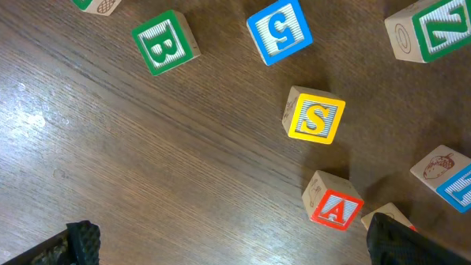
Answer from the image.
If the goal is to get the yellow-faced block at x=315, y=107 farther from the photo's vertical midline, should I tap its left or right side? Return JSON. -> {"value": "left"}
With the photo rotated by two full turns, is the yellow-faced block at x=315, y=107 to the left or right of the green-faced wooden cube at x=433, y=27? Return JSON. -> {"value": "left"}
